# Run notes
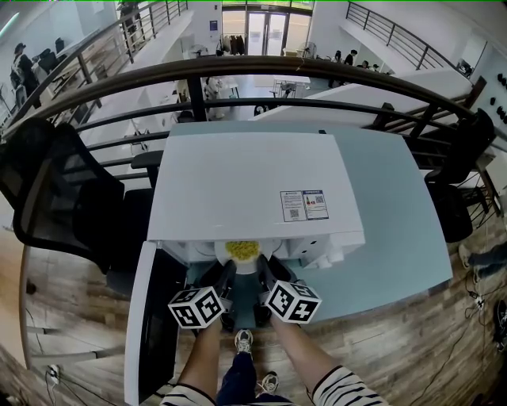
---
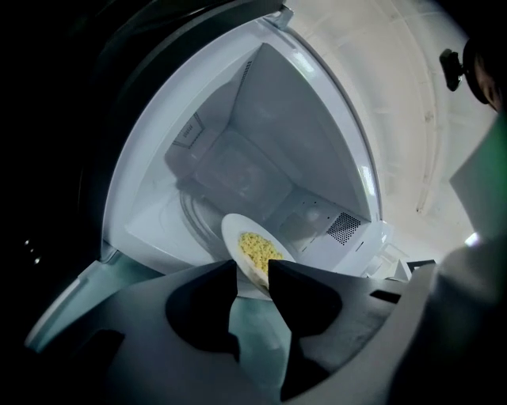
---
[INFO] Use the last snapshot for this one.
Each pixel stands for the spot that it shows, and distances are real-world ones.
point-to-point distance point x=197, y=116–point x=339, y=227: 31.4 centimetres
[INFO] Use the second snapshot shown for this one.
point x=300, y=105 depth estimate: 9.0 centimetres
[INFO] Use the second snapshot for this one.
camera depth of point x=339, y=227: 20.8 centimetres
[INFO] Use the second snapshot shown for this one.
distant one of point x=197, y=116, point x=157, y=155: Point x=197, y=116
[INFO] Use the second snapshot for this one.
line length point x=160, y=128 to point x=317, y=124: 13.1 centimetres
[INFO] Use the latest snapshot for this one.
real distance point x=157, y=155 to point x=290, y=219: 32.3 centimetres
